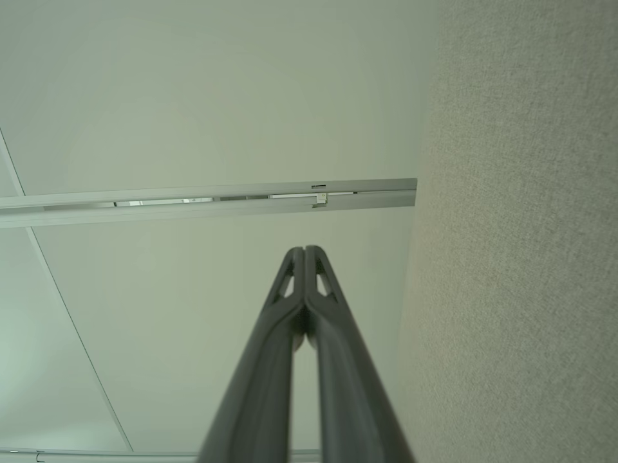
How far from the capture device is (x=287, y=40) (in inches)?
24.38

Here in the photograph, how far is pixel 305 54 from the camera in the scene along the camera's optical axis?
633 mm

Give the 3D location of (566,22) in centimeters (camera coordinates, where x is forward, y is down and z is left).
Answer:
(14.8, -10.0, -12.3)

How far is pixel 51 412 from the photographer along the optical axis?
97.0 cm

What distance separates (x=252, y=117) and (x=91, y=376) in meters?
0.915

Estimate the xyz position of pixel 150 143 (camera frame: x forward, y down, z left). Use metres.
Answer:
(0.681, -0.195, 0.352)

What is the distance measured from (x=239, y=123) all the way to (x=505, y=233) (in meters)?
0.599

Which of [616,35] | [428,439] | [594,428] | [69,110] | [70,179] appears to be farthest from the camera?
[70,179]

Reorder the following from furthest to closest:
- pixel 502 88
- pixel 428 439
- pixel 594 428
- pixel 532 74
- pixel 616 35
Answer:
pixel 428 439
pixel 502 88
pixel 532 74
pixel 594 428
pixel 616 35

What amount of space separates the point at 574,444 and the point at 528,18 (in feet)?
0.745

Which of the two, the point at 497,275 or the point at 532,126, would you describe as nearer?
the point at 532,126

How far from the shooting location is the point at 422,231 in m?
0.319

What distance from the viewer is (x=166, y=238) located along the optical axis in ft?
2.501

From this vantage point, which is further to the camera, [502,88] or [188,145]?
[188,145]

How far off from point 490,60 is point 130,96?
0.679m

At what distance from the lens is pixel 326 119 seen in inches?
27.10

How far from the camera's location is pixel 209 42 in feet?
2.002

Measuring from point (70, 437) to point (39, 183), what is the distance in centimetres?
91.4

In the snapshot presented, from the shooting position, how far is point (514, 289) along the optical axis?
0.195m

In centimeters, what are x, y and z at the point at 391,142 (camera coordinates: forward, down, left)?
(72.0, -20.1, -18.5)

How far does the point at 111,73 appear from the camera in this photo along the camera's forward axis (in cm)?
61.8

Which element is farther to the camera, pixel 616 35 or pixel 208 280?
pixel 208 280

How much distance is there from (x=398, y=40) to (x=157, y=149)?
0.560m
